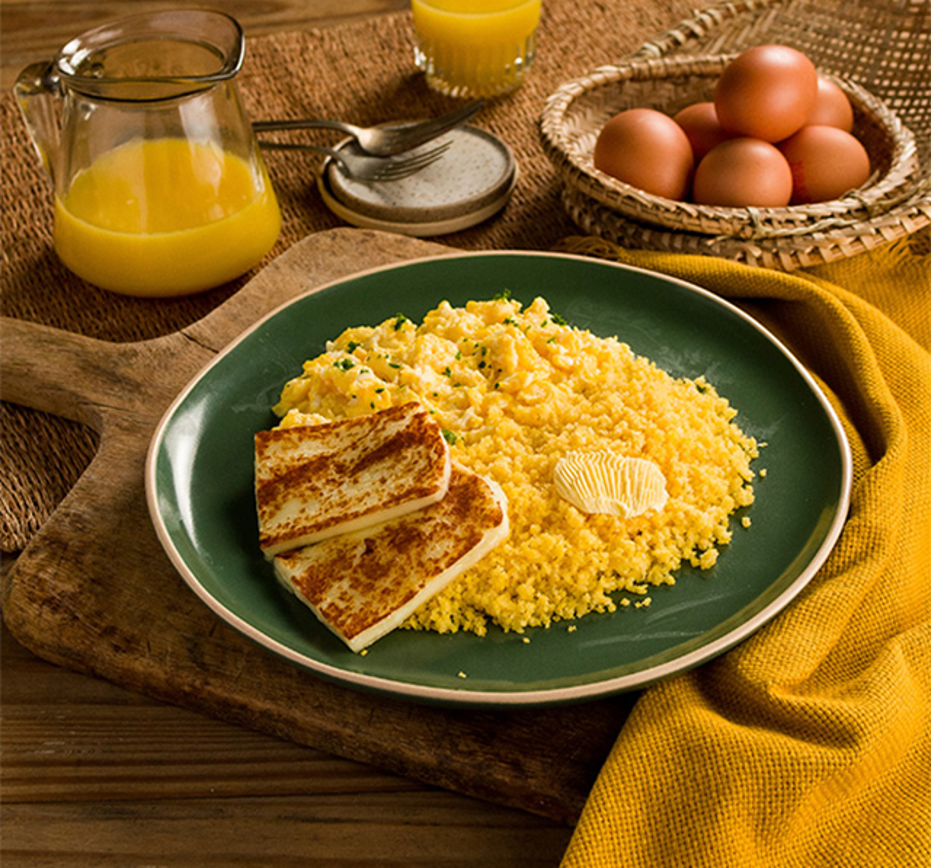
(1) How much is the width of the glass pitcher? Answer in mm.
Solution: 130
(2) Figure out the length of the small ceramic saucer located at <428, 189>. Answer in mm.
Solution: 100
(3) What's the end-to-end length of the grilled cheese slice located at <396, 561>? Answer in mm.
Solution: 81
(4) distance camera the small ceramic saucer located at <428, 189>
Answer in mm.
Solution: 827
(5) distance from camera to the grilled cheese slice located at <396, 561>? Answer in mm.
Solution: 571
